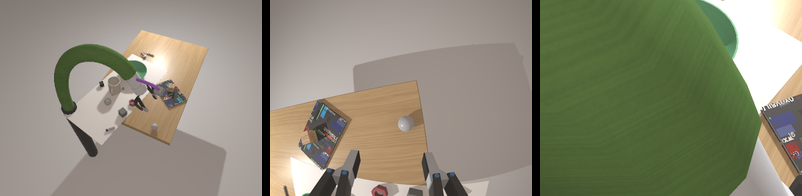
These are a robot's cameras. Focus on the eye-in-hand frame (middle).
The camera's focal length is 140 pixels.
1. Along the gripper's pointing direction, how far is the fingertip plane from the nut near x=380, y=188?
about 3.6 in
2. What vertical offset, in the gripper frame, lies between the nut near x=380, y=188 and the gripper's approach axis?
down: 8.6 in
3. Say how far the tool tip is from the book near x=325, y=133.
about 12.0 in
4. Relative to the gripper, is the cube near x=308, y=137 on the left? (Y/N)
Y
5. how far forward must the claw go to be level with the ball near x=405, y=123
about 6.2 in
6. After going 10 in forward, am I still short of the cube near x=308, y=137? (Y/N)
N
